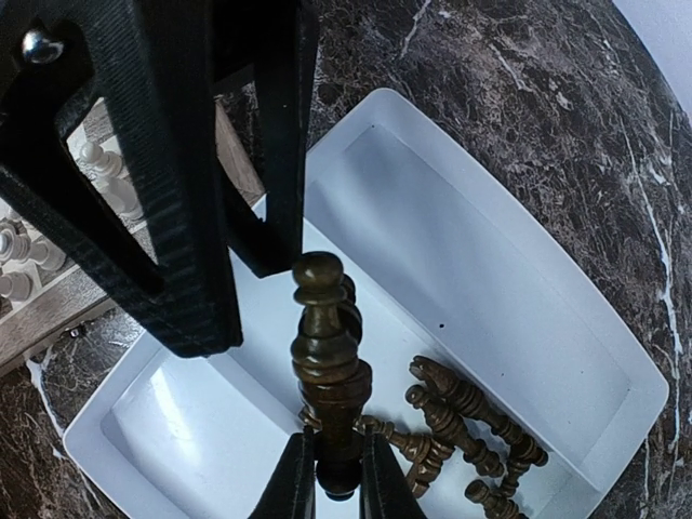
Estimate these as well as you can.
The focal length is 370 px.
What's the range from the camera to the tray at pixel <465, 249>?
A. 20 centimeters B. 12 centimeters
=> A
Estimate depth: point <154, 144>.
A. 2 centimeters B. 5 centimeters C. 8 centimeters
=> B
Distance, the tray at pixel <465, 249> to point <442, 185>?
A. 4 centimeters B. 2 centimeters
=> A
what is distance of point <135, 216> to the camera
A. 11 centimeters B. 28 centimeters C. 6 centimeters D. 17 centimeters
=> D
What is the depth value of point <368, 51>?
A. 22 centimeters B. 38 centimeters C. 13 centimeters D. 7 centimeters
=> A
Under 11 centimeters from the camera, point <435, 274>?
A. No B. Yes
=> A
